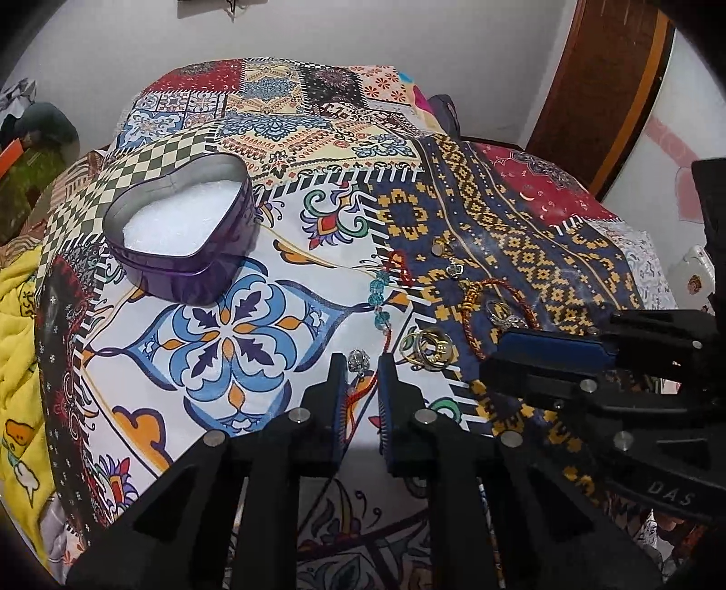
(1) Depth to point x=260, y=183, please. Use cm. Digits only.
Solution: 18.3
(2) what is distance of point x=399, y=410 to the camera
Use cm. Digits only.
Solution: 8.3
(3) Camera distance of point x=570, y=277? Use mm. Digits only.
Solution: 153
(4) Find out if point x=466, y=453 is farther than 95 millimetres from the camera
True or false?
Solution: false
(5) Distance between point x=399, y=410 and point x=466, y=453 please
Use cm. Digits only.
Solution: 2.8
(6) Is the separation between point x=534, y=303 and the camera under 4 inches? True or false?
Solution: false
